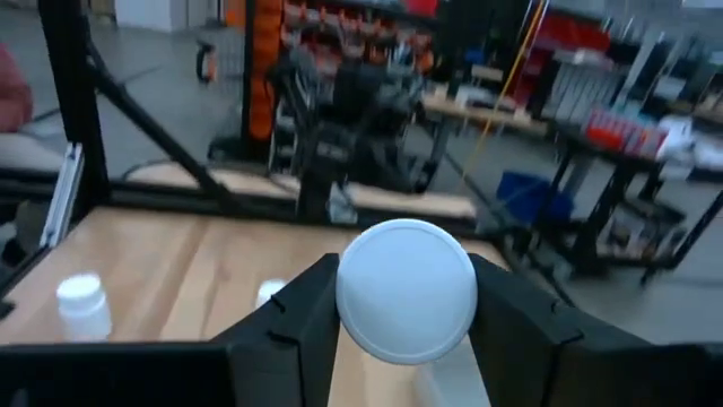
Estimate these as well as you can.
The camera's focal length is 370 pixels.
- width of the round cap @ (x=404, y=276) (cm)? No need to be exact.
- 3 centimetres
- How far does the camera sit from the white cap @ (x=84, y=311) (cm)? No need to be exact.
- 37 centimetres
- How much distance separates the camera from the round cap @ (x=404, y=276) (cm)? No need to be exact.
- 9 centimetres
